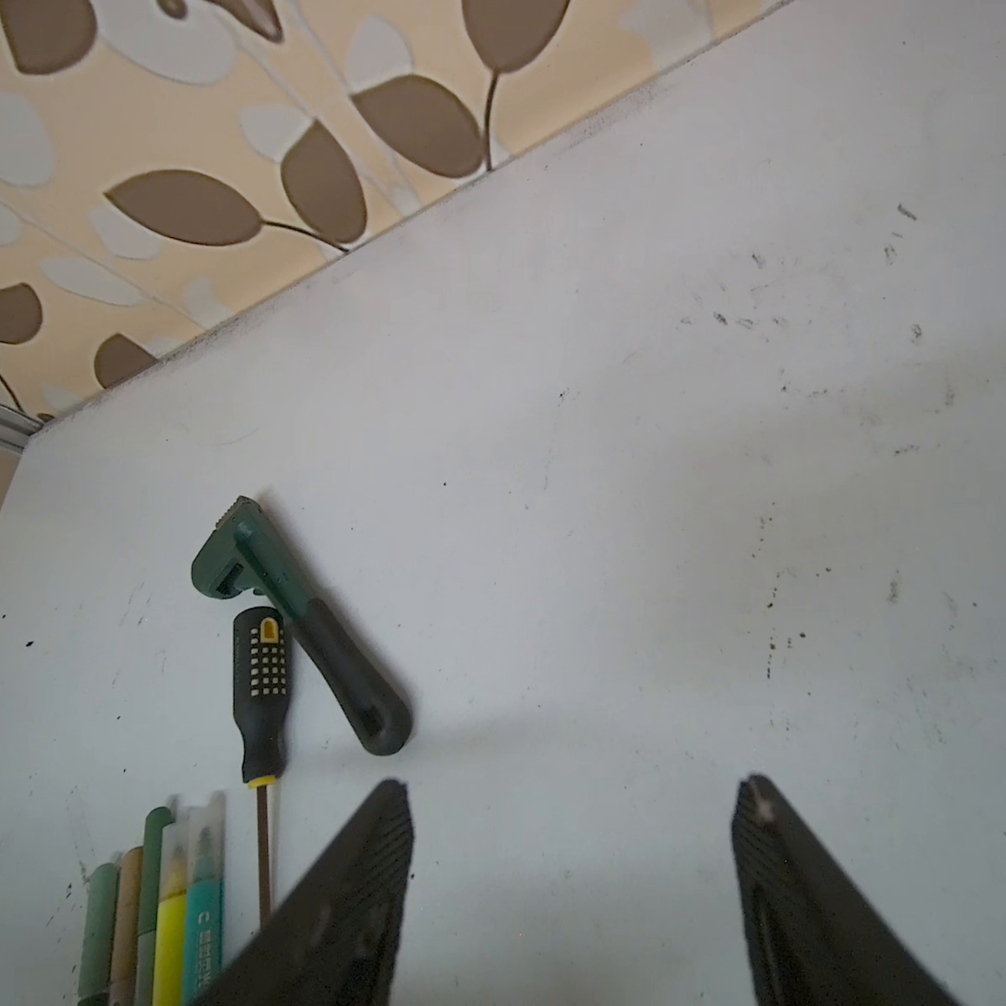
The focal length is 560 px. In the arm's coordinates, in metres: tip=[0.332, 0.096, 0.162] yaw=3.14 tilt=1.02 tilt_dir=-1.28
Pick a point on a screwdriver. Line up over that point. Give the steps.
Screwdriver: at (262, 688)
Going straight down, the gripper lands at: (732, 808)
Gap right in the image ≈ -0.249 m
Gap up in the image ≈ 0.057 m
Image right, in the arm's axes = (cos(yaw), sin(yaw)) = (cos(3.14), sin(3.14)) = (-1.000, 0.002)
Image up, in the arm's axes = (-sin(yaw), cos(yaw)) = (-0.002, -1.000)
Move = gap right · image right + gap up · image up = -0.249 · (-1.000, 0.002) + 0.057 · (-0.002, -1.000) = (0.249, -0.057) m
Target = tip + move = (0.332, 0.096) + (0.249, -0.057) = (0.581, 0.039) m
Length of the move = √(0.249² + (-0.057)²) = 0.255 m
Already lined up (within 0.02 m)? 0.255 ≥ 0.02, so no
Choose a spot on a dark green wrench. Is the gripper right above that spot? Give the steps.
Dark green wrench: at (304, 627)
Going straight down, the gripper lands at: (732, 808)
Gap right in the image ≈ -0.229 m
Gap up in the image ≈ 0.088 m
Image right, in the arm's axes = (cos(yaw), sin(yaw)) = (cos(3.14), sin(3.14)) = (-1.000, 0.002)
Image up, in the arm's axes = (-sin(yaw), cos(yaw)) = (-0.002, -1.000)
Move = gap right · image right + gap up · image up = -0.229 · (-1.000, 0.002) + 0.088 · (-0.002, -1.000) = (0.229, -0.088) m
Target = tip + move = (0.332, 0.096) + (0.229, -0.088) = (0.561, 0.008) m
Length of the move = √(0.229² + (-0.088)²) = 0.245 m
Lined up (within 0.02 m)? 0.245 ≥ 0.02, so no
